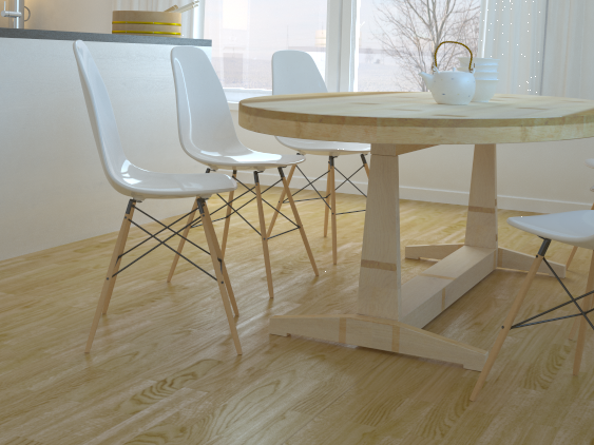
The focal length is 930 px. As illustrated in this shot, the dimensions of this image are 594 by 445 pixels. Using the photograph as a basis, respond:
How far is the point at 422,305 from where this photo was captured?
10.0 feet

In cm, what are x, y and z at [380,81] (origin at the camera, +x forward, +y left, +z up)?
(594, -53, 90)

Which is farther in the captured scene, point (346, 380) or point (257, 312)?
point (257, 312)

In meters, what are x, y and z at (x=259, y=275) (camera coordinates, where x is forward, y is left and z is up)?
(3.75, 0.15, -0.21)

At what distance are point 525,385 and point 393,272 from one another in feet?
1.60

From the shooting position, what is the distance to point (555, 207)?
549 centimetres

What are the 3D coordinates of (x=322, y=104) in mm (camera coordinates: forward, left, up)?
(2801, -77, 354)

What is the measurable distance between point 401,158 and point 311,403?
11.8ft

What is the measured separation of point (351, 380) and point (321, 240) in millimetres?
1901

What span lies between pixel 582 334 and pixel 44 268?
2.10 m

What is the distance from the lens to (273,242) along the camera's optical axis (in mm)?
4416

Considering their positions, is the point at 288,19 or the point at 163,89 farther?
the point at 288,19

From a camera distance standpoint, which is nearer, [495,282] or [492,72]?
[492,72]

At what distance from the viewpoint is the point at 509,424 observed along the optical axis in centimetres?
234

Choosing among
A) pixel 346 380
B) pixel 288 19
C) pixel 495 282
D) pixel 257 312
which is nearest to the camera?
pixel 346 380

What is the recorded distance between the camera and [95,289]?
345cm

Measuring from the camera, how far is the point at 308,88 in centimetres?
440

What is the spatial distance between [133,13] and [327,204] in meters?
1.61

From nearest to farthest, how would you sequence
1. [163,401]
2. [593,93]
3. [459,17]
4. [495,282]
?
[163,401] → [495,282] → [593,93] → [459,17]

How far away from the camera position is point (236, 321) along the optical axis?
3.12 m

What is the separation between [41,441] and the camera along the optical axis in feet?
7.02

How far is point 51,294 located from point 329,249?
1394 mm

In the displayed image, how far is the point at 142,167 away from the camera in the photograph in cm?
468
